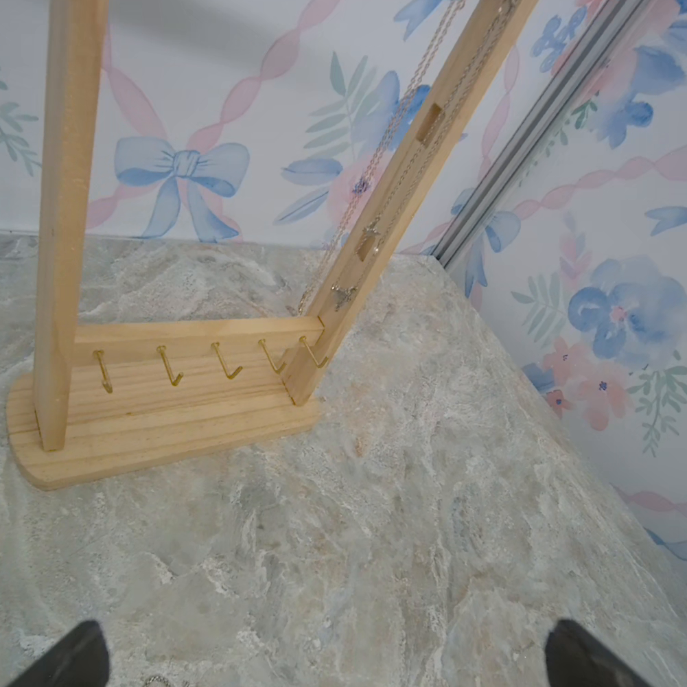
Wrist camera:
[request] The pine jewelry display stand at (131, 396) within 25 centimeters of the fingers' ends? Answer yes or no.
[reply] no
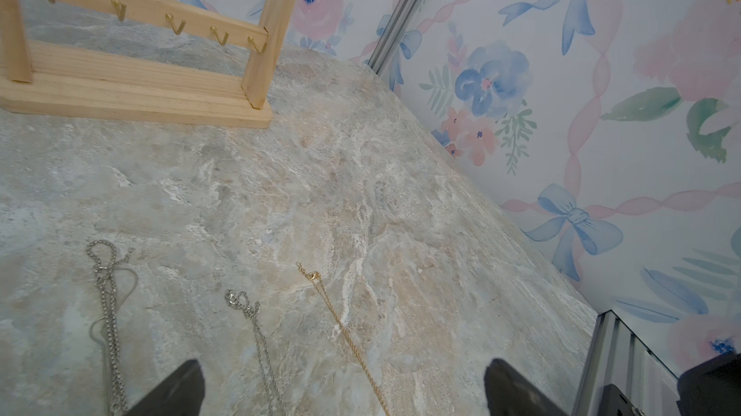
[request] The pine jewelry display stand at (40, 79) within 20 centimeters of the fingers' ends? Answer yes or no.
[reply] no
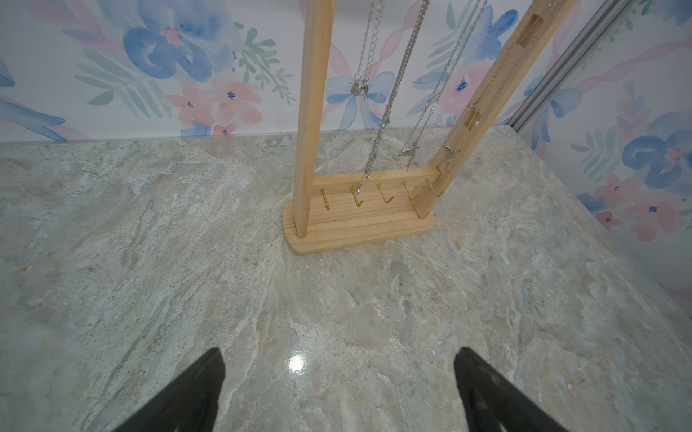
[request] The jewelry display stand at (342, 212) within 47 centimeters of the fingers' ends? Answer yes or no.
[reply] yes
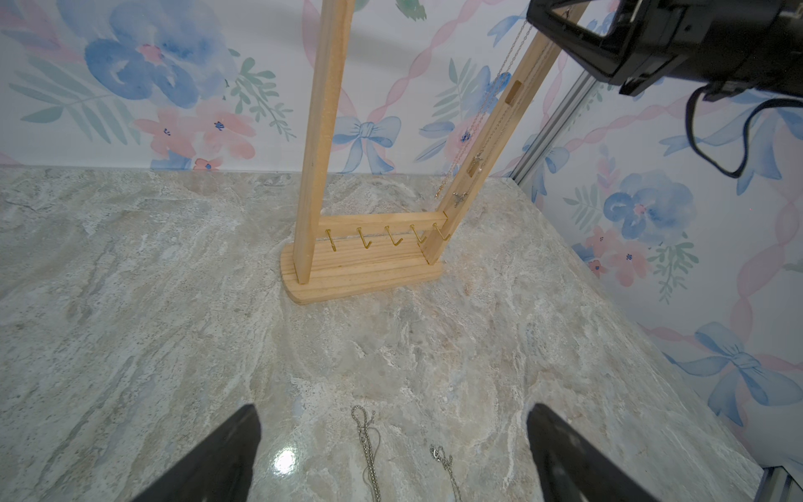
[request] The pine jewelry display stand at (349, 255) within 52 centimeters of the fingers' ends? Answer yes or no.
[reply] yes
